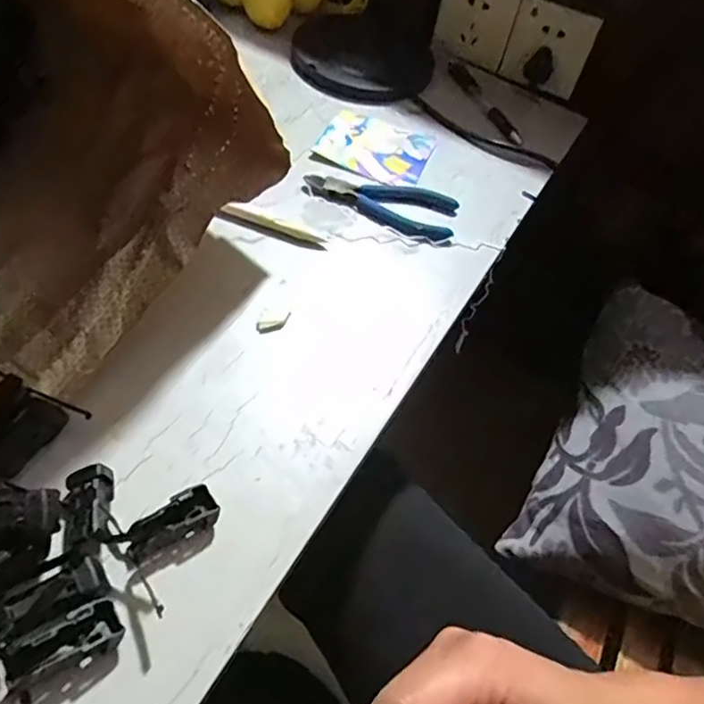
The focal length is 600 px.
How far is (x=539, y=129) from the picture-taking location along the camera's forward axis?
0.62 meters

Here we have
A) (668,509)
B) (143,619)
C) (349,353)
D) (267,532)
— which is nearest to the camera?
(143,619)

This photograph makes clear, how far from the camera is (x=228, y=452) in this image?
35.6 centimetres

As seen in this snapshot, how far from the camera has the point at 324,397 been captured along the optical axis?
0.39 meters

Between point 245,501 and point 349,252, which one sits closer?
point 245,501

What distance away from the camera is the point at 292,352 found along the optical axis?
40.3 centimetres

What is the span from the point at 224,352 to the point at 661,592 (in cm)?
43.3

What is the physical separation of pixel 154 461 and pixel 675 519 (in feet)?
1.43

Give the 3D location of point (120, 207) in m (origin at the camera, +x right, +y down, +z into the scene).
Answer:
(-0.159, -0.099, 0.412)

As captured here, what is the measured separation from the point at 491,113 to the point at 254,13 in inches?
10.78

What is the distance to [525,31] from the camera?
656 millimetres

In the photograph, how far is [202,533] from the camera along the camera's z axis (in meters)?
0.32

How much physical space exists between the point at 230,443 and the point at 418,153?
0.33m

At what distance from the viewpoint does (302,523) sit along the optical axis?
33.4 cm

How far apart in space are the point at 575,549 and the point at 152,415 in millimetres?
395

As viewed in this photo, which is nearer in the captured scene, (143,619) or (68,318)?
(143,619)

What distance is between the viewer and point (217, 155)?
0.41 meters

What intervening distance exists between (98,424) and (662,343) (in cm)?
54.1

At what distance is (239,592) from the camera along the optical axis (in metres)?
0.31

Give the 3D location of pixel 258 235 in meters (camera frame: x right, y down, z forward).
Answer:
(-0.072, -0.089, 0.460)

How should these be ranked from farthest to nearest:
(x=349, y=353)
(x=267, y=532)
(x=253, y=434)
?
(x=349, y=353) > (x=253, y=434) > (x=267, y=532)

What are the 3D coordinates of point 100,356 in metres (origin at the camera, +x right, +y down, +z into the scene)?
(-0.148, 0.002, 0.358)

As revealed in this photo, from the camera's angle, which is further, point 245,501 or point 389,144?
point 389,144
